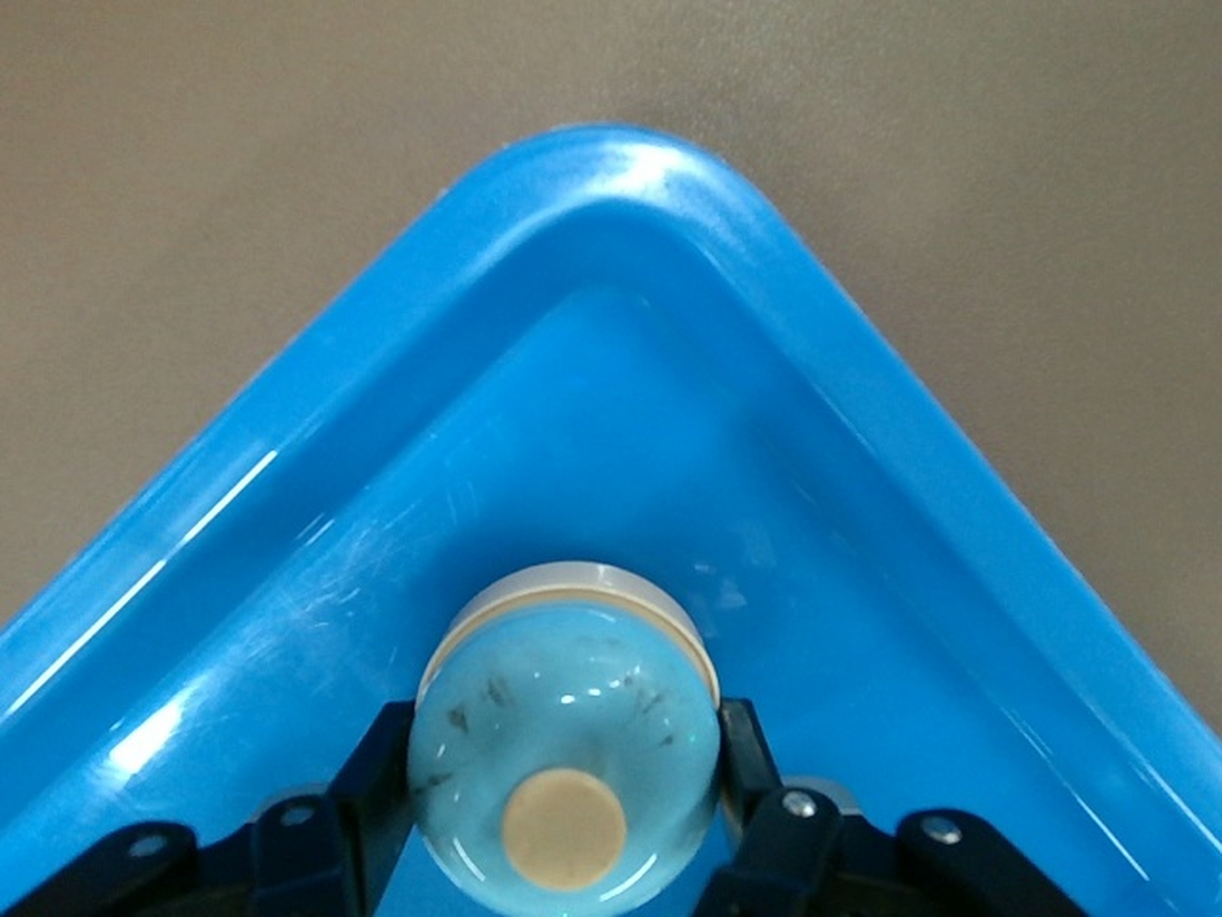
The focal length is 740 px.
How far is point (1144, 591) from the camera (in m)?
0.17
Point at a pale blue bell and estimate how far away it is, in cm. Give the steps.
Location: (566, 738)
Endpoints: (409, 739), (720, 739)
Size in the image = 720 − 409 = 311 px
True size ≈ 5.4 cm
Depth = focal length × true size / size in the image = 740 × 5.4 / 311 = 12.8 cm
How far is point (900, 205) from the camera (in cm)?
15.4
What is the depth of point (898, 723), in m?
0.17
